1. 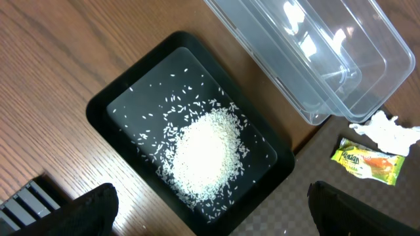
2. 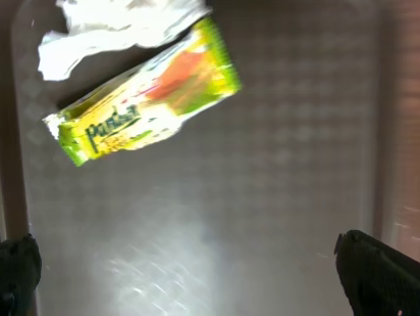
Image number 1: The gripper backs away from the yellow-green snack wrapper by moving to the left.
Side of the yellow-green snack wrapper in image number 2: left.
